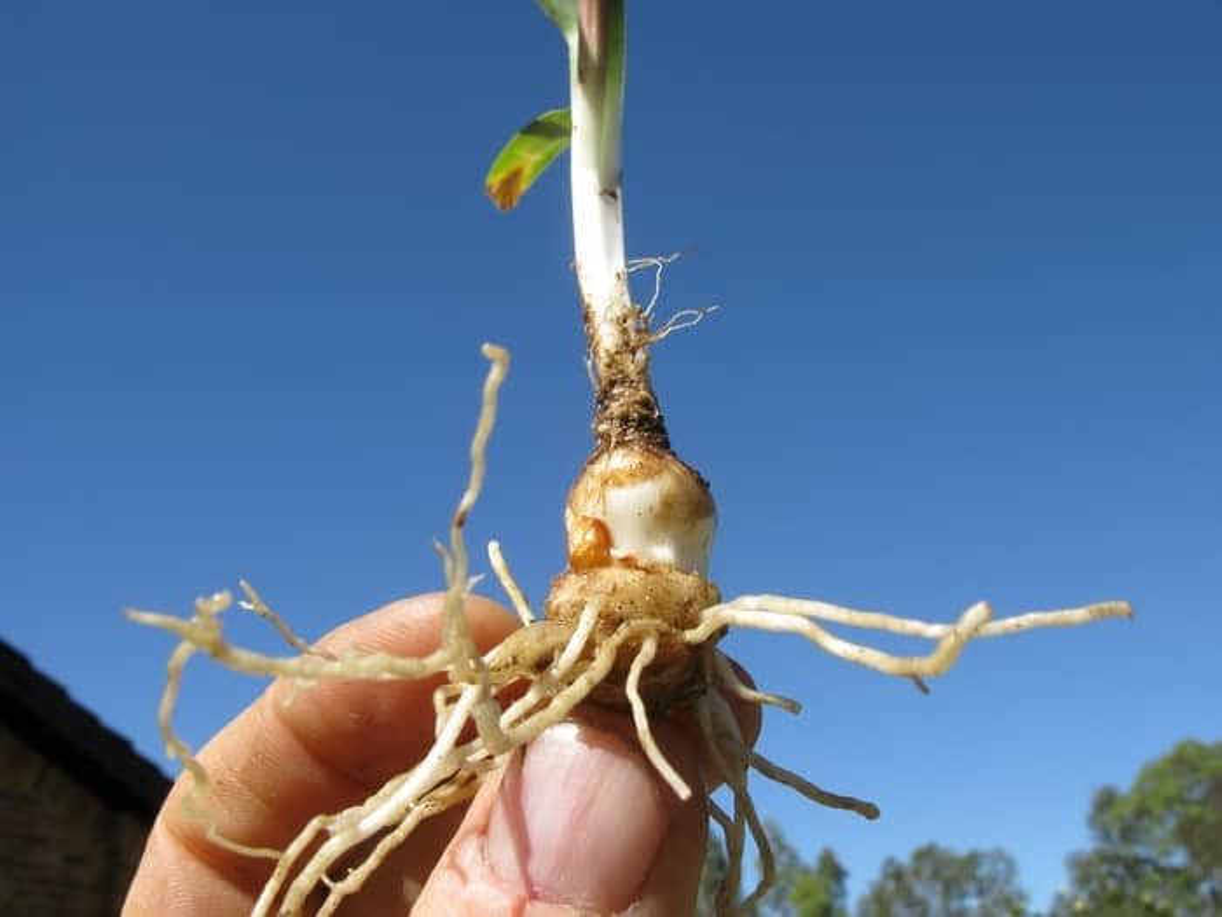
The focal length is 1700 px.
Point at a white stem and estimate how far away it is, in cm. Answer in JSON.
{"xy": [597, 222], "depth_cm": 16.0}
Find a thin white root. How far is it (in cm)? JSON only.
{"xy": [892, 624], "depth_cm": 13.2}
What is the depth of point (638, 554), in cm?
14.5
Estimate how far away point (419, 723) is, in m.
0.18
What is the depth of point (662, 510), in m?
0.14
